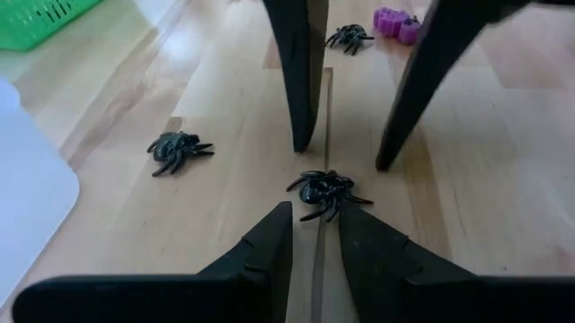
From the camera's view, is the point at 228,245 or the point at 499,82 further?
the point at 499,82

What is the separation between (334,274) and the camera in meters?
0.099

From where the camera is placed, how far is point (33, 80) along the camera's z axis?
0.649 feet

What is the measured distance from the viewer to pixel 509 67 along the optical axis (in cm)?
15.7

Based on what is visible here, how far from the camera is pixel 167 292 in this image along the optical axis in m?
0.035

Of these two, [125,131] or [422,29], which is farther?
[125,131]

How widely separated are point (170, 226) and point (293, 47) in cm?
8.5

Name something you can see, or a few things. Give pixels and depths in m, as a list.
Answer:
- black spider (325,190): 0.116 m

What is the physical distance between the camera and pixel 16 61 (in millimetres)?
217

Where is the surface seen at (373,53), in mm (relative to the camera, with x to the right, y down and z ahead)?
(51, -68, 177)

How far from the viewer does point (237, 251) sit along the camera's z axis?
6.7 cm

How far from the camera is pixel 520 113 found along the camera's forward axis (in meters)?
0.136

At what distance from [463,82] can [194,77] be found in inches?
6.05

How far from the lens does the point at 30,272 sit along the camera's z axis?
110mm

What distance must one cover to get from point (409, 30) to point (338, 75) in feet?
0.175

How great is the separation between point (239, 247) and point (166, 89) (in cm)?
13.9

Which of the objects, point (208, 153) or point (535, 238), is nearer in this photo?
point (535, 238)

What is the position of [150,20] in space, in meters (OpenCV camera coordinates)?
(-0.116, -0.119, 0.239)
